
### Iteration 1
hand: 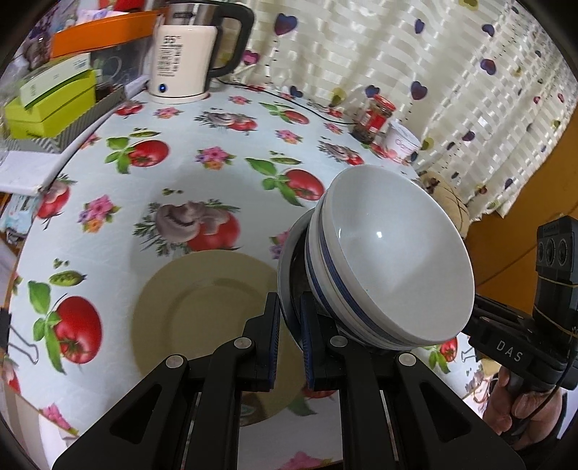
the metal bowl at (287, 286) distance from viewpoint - 118 mm

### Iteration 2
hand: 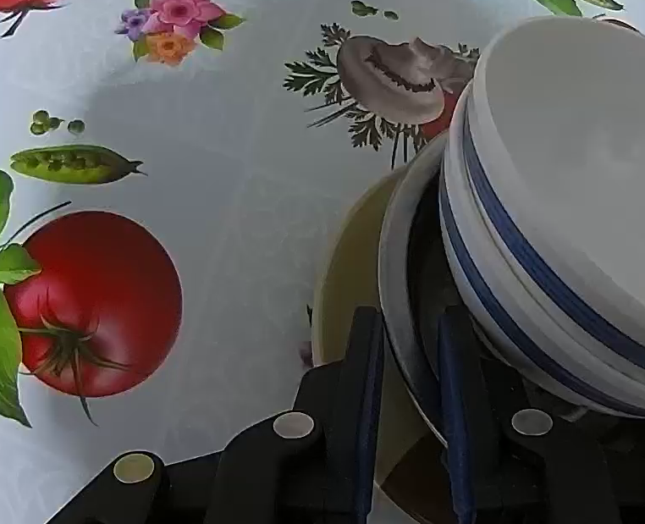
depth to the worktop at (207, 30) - 224 mm
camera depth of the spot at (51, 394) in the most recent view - 157 mm
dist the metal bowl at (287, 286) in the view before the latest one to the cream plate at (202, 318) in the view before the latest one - 91 mm
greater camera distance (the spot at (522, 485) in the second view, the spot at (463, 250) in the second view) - the spot at (463, 250) in the second view
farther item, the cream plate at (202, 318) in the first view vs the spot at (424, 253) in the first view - the cream plate at (202, 318) in the first view
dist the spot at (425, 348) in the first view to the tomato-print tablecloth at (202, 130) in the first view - 491 mm
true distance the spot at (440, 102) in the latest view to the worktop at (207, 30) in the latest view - 117 mm
